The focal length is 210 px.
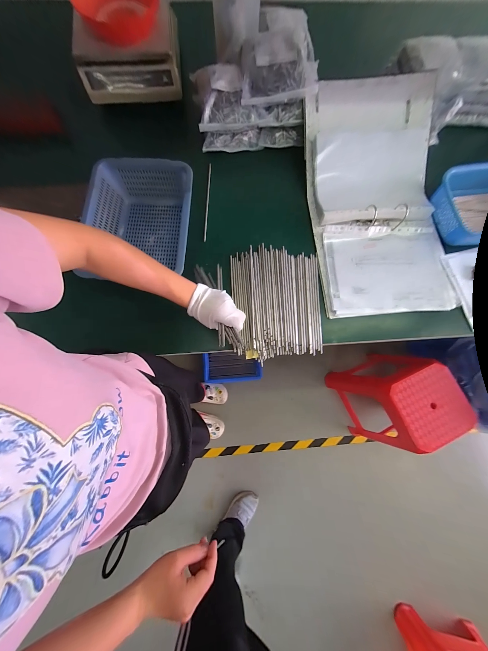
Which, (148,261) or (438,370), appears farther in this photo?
(438,370)

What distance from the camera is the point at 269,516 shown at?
4.430ft

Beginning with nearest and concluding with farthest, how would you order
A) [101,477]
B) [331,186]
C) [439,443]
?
[101,477] → [331,186] → [439,443]

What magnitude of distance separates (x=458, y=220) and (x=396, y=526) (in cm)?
150.6

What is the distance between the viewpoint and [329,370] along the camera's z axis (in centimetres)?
116.2

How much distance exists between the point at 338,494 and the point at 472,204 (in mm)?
1621

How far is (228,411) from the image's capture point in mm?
1108

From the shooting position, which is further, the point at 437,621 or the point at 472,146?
the point at 437,621

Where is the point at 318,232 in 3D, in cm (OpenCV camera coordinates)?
(20.1, -25.0, 56.7)

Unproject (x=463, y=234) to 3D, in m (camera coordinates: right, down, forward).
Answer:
(0.554, -0.231, 0.531)

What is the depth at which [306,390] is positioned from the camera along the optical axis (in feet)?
3.610

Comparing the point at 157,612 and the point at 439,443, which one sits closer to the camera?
the point at 157,612

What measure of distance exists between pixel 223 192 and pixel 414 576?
186.1cm

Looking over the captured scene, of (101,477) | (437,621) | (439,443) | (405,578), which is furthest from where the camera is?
(405,578)

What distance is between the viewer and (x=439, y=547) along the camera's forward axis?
1017 mm

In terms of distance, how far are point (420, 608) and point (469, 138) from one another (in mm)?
1827

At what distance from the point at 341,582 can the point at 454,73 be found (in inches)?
78.84

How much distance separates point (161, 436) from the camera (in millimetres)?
352

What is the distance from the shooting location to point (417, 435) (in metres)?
0.735

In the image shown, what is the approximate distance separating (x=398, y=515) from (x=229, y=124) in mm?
1904

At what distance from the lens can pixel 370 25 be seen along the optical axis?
716 millimetres

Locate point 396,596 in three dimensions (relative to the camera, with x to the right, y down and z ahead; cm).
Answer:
(70.4, 124.9, 97.0)

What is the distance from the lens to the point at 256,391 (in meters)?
1.118
